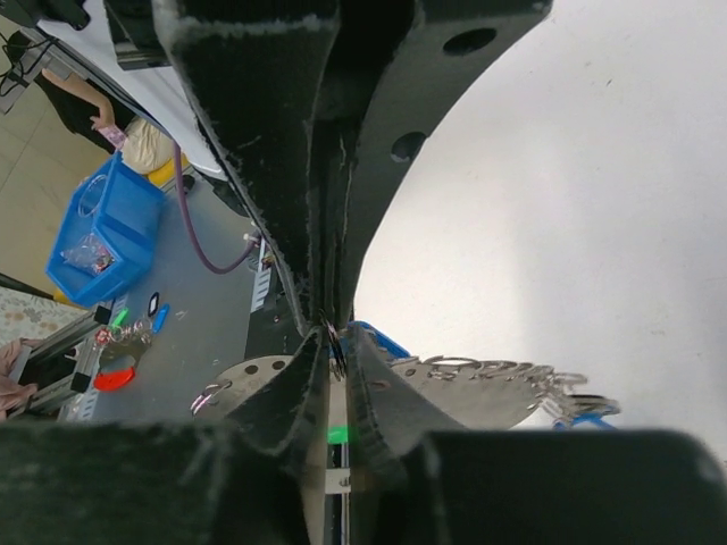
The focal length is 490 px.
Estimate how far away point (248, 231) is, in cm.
67.2
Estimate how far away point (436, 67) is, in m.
0.080
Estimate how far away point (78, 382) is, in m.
0.769
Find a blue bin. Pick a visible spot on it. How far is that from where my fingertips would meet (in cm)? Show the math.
Where the fingertips would meet: at (338, 335), depth ≈ 14.9 cm
Blue bin: at (123, 221), depth ≈ 82.2 cm
Ahead = object depth - fingertip depth = 82.2 - 14.9 = 67.3 cm
Right of the fingertips ≈ -36.8 cm
Down from the fingertips ≈ -11.0 cm
Total distance = √(ahead² + right² + down²) = √(67.3² + (-36.8)² + (-11.0)²) = 77.5 cm
